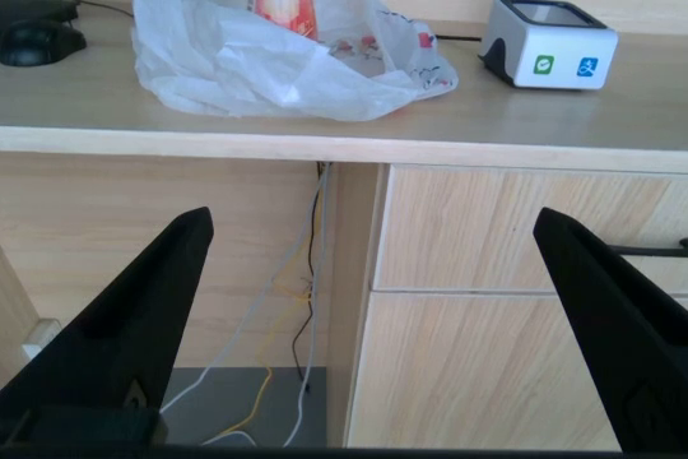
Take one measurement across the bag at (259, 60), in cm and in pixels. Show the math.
Real size ≈ 28.1 cm
Opposite edges: (136, 60), (446, 60)
Apparent size = 446 - 136 = 310 px
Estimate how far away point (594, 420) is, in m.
0.644
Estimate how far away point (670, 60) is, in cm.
57.2
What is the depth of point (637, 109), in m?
0.404
